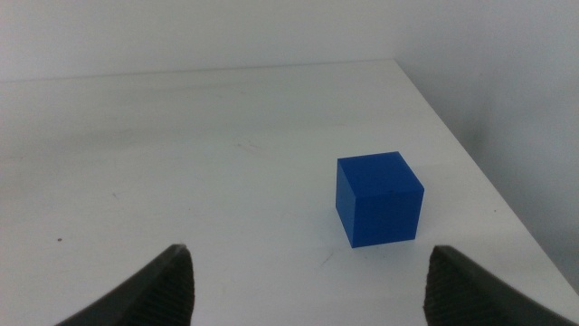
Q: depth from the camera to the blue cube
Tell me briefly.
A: Roughly 0.287 meters.
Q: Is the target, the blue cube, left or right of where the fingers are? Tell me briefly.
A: Right, as far as I can tell.
